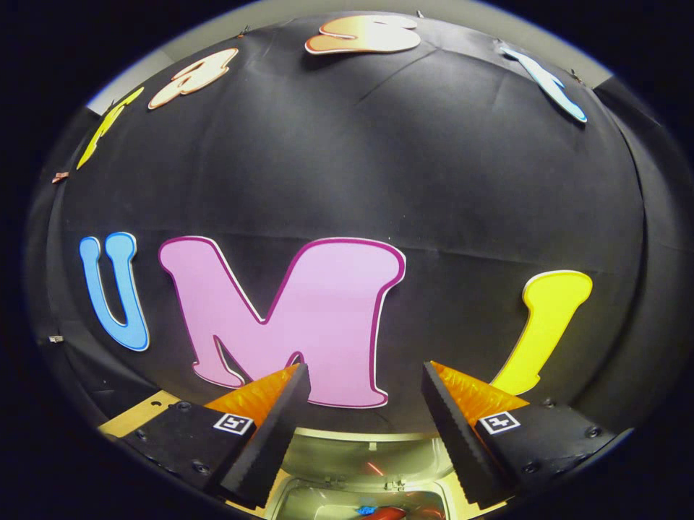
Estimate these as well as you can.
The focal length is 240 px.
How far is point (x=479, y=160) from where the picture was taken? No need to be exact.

214 millimeters.

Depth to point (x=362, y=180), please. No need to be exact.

237 millimeters.

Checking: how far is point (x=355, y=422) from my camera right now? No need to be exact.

320 millimeters.

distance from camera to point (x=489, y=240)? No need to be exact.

229 millimeters.

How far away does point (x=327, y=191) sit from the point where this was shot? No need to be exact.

242 millimeters.

